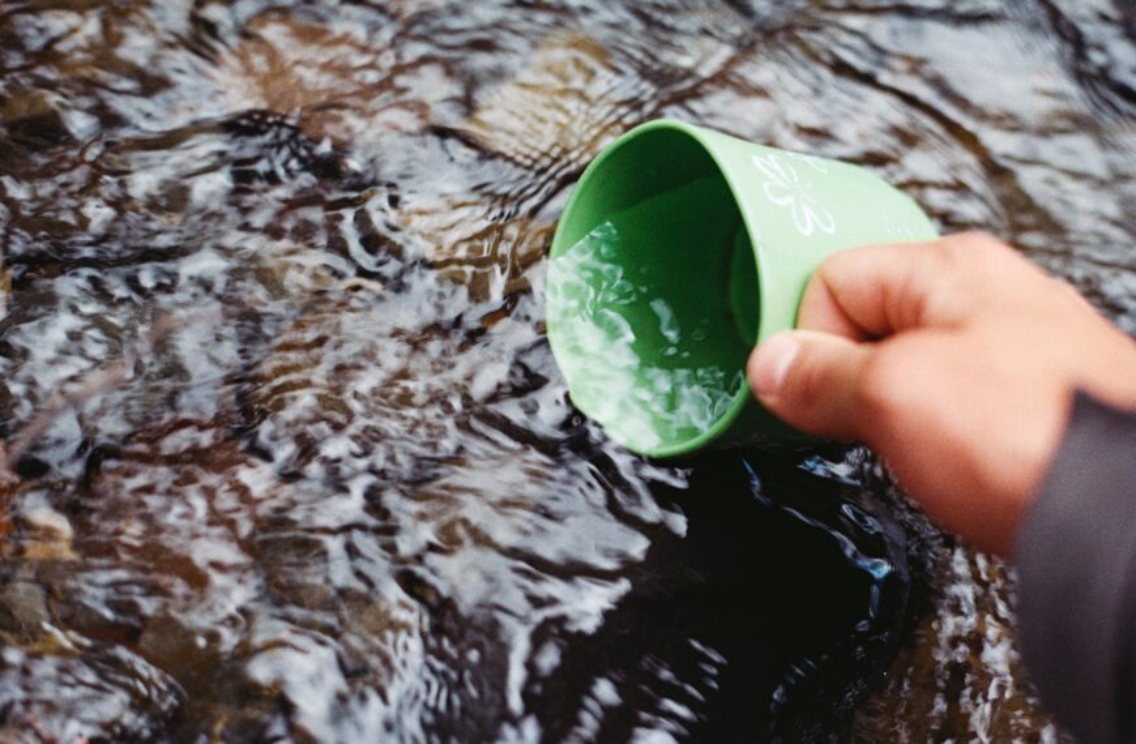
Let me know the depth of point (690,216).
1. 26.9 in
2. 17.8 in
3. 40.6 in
2
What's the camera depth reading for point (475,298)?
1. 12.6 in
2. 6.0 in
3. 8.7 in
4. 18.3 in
4
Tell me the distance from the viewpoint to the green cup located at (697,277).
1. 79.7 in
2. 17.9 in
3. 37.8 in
2
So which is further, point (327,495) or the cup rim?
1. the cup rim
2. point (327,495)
2
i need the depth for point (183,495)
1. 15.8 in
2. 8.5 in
1
